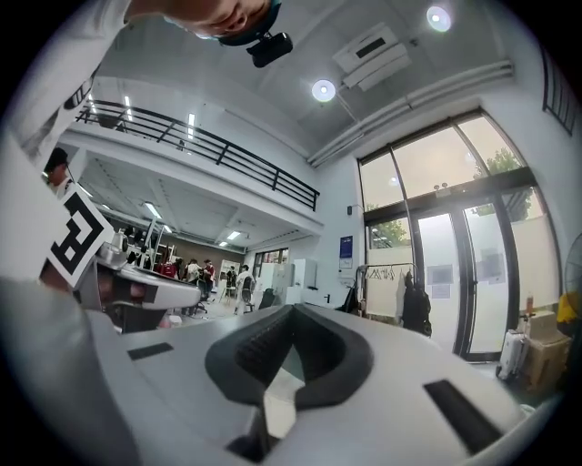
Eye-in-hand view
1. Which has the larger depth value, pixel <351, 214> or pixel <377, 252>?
pixel <351, 214>
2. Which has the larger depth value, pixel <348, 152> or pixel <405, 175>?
pixel <348, 152>
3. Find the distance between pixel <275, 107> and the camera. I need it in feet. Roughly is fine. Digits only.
11
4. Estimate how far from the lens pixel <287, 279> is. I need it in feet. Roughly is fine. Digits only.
11
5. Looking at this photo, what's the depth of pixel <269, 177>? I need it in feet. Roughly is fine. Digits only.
10
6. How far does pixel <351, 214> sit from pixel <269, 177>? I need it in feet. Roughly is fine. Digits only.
7
